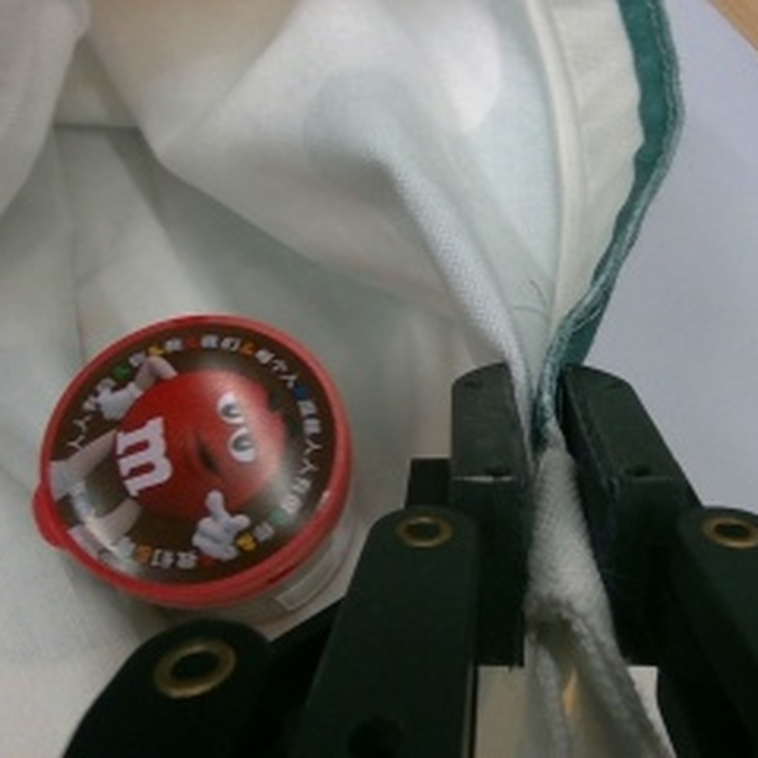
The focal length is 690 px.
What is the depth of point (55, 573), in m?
0.161
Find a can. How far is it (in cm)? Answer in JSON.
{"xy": [194, 450], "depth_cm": 14.4}
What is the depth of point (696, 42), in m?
0.333
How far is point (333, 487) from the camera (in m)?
0.148
